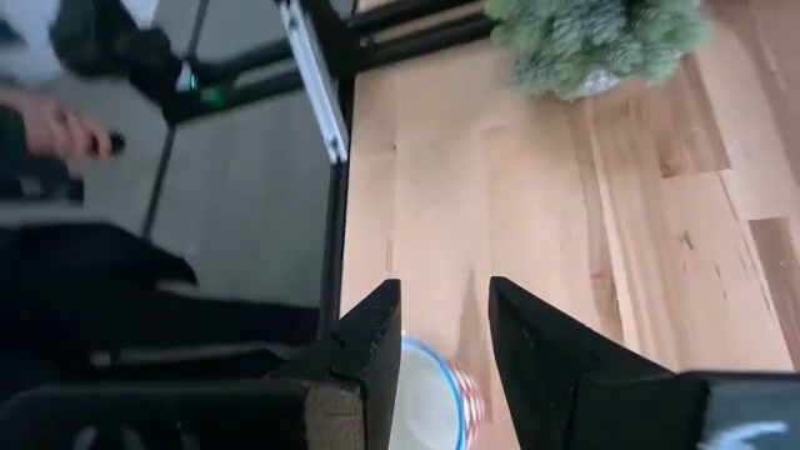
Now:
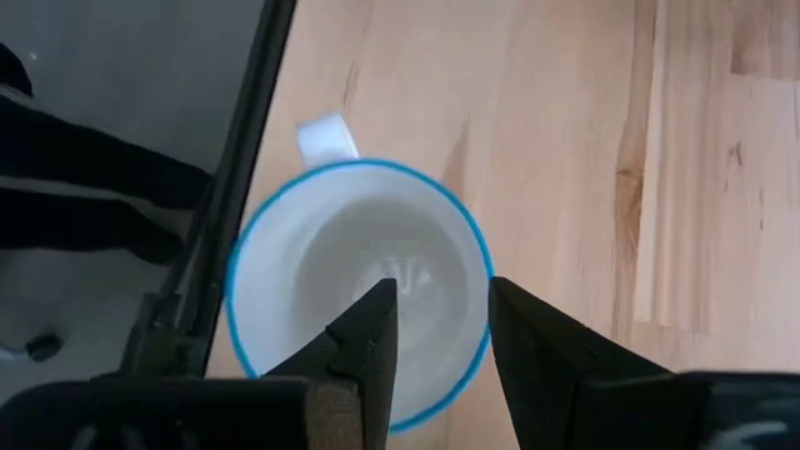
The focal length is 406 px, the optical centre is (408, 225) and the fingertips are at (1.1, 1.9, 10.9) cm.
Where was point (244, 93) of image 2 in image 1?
[325, 263]
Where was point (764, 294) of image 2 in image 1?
[746, 355]
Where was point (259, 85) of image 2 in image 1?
[334, 255]
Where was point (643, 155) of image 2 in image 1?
[608, 257]
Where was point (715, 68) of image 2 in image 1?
[649, 176]
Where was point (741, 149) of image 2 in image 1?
[689, 235]
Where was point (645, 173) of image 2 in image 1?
[614, 271]
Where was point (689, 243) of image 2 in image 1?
[666, 321]
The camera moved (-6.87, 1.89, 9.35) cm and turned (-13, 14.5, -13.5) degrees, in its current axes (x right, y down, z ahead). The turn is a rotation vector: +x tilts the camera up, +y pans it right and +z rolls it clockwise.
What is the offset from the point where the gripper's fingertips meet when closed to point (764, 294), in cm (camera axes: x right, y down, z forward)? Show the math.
Same point in image 1: (746, 355)
Lens distortion: small
With the camera's turn undone = (746, 355) rotated by (13, -14.5, 13.5) degrees = (567, 298)
Disparity in x = 567 - 764 = -197 px
Pixels from centre = 567 - 408 = 159 px
Depth = (focal length * move right - pixels from centre * move ahead) / disparity = (406 * (-6.87) - 159 * 9.35) / (-197) = (-2789.22 - 1486.65) / (-197) = -4275.87 / (-197) = 21.7 cm
Right of the camera: about 19.3 cm
Down from the camera: about 3.7 cm
Offset = (right, down, depth) - fingertips = (19.3, 3.7, 21.7) - (1.1, 1.9, 10.9) = (18.2, 1.8, 10.8) cm
Would closing now pinch that exact spot? no
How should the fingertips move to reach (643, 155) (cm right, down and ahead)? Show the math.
Same point in image 1: (608, 257)
Lens distortion: small
With the camera's turn undone = (608, 257) rotated by (13, -14.5, 13.5) degrees = (491, 197)
Disparity in x = 491 - 643 = -152 px
Pixels from centre = 491 - 408 = 83 px
Depth = (focal length * move right - pixels from centre * move ahead) / disparity = (406 * (-6.87) - 83 * 9.35) / (-152) = (-2789.22 - 776.05) / (-152) = -3565.27 / (-152) = 23.5 cm
Right of the camera = (x - centre x) * depth / focal length = (643 - 408) * 23.5 / 406 = 13.6 cm
Down from the camera = (y - centre y) * depth / focal length = (155 - 225) * 23.5 / 406 = -4.1 cm
Offset = (right, down, depth) - fingertips = (13.6, -4.1, 23.5) - (1.1, 1.9, 10.9) = (12.5, -6.0, 12.6) cm
Would closing now pinch that exact spot? no
